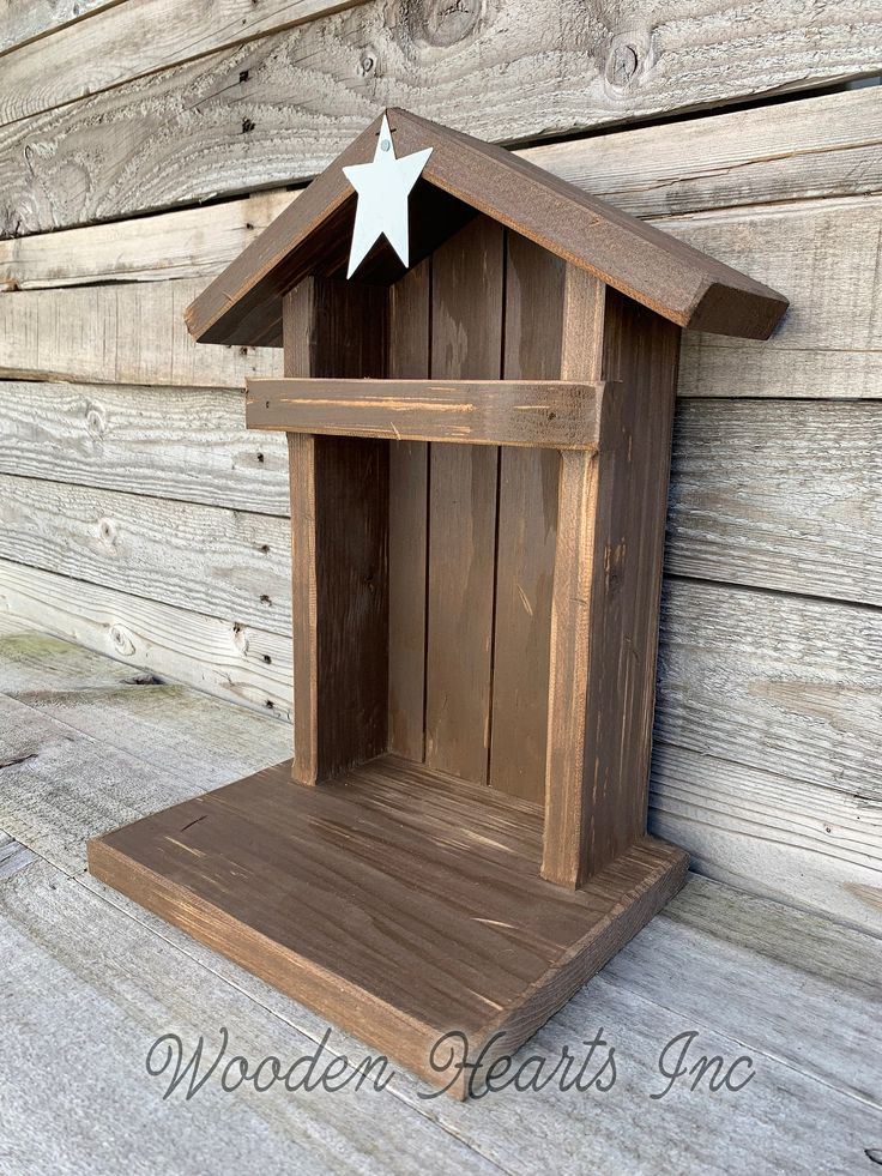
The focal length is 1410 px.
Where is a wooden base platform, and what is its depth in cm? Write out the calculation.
Position in the image: (386, 900)
Edge pixels: (89, 848), (626, 939)
Apparent span = √((626 - 89)² + (939 - 848)²) = 545 px
Actual span ≈ 24.1 cm
Depth = focal length · actual span / apparent span = 1410 · 24.1 / 545 = 62.4 cm
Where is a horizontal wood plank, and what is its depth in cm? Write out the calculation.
Position in the image: (433, 411)
Edge pixels: (246, 404), (598, 415)
Apparent span = √((598 - 246)² + (415 - 404)²) = 352 px
Actual span ≈ 15.2 cm
Depth = focal length · actual span / apparent span = 1410 · 15.2 / 352 = 60.9 cm
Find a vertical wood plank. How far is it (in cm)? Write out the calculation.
Position in the image: (571, 602)
Edge pixels: (566, 885), (580, 271)
Apparent span = √((580 - 566)² + (885 - 271)²) = 614 px
Actual span ≈ 26.2 cm
Depth = focal length · actual span / apparent span = 1410 · 26.2 / 614 = 60.2 cm
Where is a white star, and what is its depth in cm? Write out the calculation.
Position in the image: (382, 198)
Edge pixels: (350, 277), (387, 119)
Apparent span = √((387 - 350)² + (277 - 119)²) = 162 px
Actual span ≈ 7.0 cm
Depth = focal length · actual span / apparent span = 1410 · 7.0 / 162 = 60.9 cm
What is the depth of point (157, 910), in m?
0.639
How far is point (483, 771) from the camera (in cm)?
73.1
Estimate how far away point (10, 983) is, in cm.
59.5
